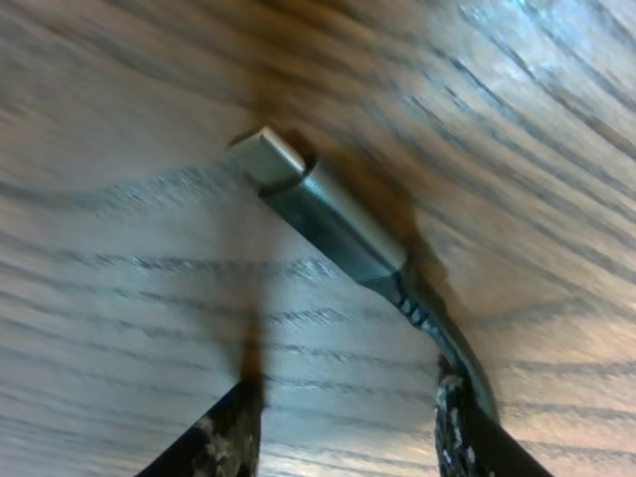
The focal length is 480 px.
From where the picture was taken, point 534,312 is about 8.2 centimeters away.
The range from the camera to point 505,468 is 6.0 centimeters.
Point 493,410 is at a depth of 9.5 centimeters.
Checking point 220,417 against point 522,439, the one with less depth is point 220,417.
